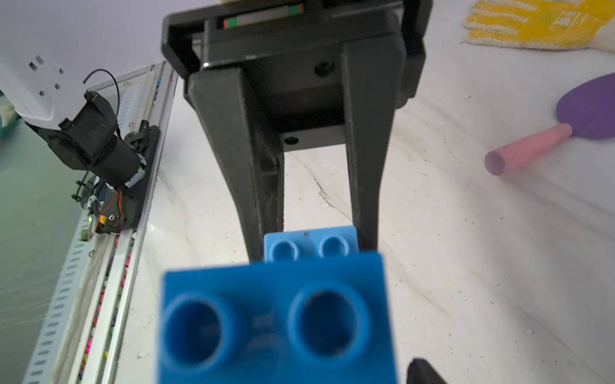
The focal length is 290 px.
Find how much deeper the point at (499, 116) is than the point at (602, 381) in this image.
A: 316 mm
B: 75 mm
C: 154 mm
C: 154 mm
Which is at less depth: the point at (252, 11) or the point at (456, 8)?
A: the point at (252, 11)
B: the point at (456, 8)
A: the point at (252, 11)
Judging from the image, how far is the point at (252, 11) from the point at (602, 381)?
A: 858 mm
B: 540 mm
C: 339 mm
C: 339 mm
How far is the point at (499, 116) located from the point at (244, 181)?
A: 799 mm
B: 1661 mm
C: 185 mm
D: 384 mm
D: 384 mm
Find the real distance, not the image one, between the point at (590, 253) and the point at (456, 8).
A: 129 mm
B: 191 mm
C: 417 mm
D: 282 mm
C: 417 mm
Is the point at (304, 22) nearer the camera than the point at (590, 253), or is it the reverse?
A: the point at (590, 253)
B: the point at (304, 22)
B: the point at (304, 22)
